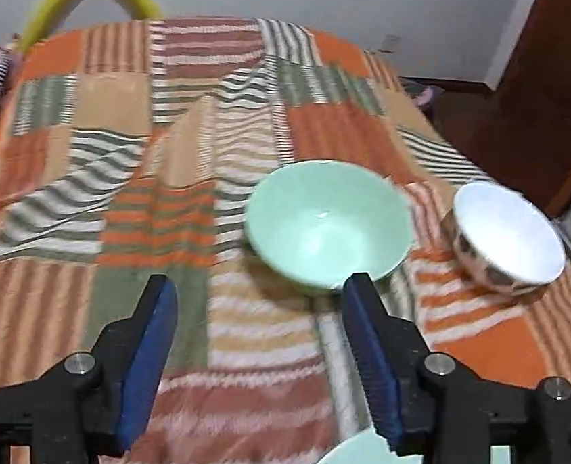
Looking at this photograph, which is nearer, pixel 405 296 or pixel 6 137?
pixel 405 296

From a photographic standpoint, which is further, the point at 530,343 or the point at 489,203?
the point at 489,203

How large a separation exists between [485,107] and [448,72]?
31.9 cm

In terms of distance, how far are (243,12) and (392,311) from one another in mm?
1364

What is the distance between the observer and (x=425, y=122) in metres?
0.712

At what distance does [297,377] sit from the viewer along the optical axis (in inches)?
11.70

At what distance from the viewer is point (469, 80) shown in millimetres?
2144

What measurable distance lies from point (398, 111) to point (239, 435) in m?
0.581

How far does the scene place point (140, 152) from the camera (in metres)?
0.494

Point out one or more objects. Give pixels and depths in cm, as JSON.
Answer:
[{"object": "mint green bowl", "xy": [329, 232], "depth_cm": 39.6}, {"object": "white bowl", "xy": [509, 245], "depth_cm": 42.9}, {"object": "bed", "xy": [262, 120], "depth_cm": 53.3}]

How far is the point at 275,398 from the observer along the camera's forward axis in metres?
0.286

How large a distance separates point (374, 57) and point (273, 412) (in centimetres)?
72.4

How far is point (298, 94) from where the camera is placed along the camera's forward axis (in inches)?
23.73

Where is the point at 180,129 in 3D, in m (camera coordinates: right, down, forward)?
(-0.132, -0.127, 0.499)

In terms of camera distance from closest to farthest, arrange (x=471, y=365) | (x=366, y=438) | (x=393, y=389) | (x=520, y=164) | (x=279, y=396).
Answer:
(x=393, y=389) → (x=366, y=438) → (x=279, y=396) → (x=471, y=365) → (x=520, y=164)

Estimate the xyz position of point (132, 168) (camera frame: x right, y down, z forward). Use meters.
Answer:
(-0.182, -0.073, 0.466)

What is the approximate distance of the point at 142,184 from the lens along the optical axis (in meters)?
0.406

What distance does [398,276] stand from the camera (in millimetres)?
364
